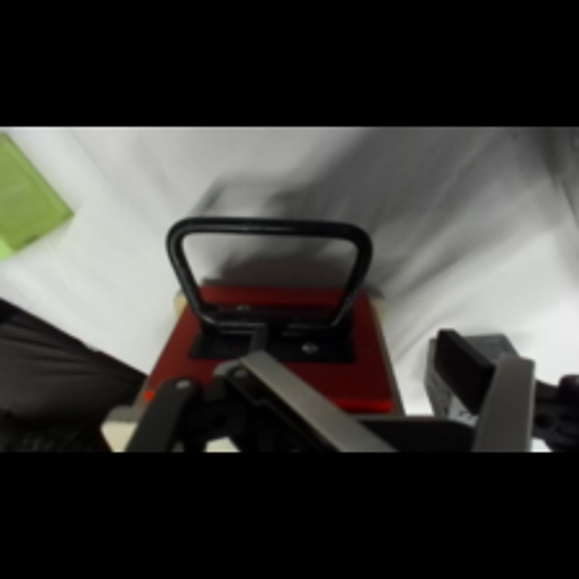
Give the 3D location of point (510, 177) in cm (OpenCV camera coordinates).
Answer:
(12.3, -6.5, 17.5)

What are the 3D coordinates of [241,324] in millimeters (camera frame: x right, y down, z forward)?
(-26, 17, 169)

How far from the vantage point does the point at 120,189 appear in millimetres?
191

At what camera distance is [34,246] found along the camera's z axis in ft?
0.71

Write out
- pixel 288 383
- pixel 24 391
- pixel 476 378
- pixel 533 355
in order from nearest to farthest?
pixel 288 383
pixel 476 378
pixel 533 355
pixel 24 391

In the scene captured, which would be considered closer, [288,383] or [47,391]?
[288,383]

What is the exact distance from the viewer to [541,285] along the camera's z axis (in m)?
0.21

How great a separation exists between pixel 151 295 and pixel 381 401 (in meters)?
0.18

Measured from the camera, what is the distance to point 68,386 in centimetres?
56.4

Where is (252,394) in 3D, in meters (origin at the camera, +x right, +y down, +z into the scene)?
(-0.012, 0.032, 0.099)

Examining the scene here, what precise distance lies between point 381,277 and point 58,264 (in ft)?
0.76

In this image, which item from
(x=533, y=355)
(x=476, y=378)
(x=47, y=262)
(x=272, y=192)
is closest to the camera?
(x=476, y=378)

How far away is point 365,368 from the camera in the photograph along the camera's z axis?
164 mm

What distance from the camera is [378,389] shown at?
0.15 m

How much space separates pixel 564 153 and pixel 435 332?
13.4 centimetres

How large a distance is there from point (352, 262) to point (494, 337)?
0.13 m

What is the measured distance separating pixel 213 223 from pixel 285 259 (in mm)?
82

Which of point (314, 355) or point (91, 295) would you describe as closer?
point (314, 355)

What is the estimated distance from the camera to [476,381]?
114 mm

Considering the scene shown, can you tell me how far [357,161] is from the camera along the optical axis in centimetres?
17.4

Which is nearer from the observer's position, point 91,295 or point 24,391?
point 91,295

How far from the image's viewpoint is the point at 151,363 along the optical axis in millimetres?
280

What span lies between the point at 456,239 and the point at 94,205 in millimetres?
230
